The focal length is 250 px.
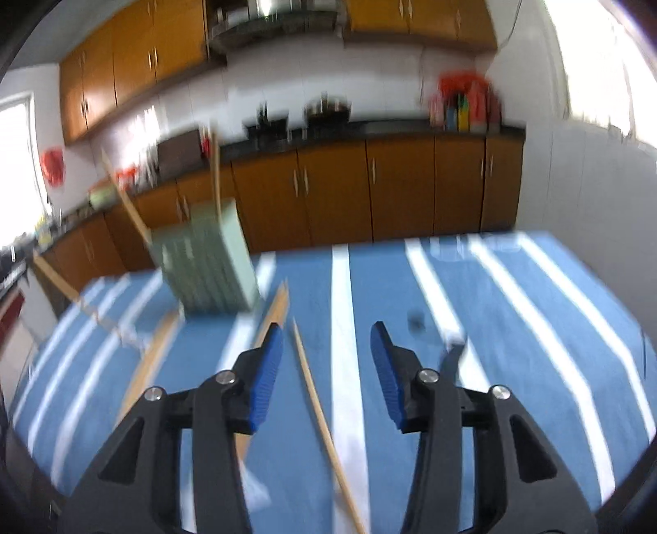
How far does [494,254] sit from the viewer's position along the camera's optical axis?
0.39m

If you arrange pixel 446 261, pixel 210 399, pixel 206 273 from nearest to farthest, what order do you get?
pixel 210 399 → pixel 206 273 → pixel 446 261

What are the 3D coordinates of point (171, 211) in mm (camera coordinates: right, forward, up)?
(-993, 1352, 357)

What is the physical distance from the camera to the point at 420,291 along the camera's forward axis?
0.34m

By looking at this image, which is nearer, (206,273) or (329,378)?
(329,378)

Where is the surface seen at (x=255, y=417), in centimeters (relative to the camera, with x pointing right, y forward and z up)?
(-2.2, 6.6, -4.6)

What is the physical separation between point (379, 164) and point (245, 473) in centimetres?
142.0

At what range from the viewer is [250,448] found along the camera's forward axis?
0.18 metres

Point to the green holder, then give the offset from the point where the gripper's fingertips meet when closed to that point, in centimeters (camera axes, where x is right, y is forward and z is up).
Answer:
(209, 263), offset (-14.6, 15.6, 4.2)

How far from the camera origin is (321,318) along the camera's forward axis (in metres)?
0.32

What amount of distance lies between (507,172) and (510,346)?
1.66 metres

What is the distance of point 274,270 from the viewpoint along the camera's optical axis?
434 millimetres

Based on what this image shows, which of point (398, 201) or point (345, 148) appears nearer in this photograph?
point (345, 148)

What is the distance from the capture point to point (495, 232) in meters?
1.56

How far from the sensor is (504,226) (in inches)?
60.29

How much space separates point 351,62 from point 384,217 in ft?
4.00

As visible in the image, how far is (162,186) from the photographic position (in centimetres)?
126.0
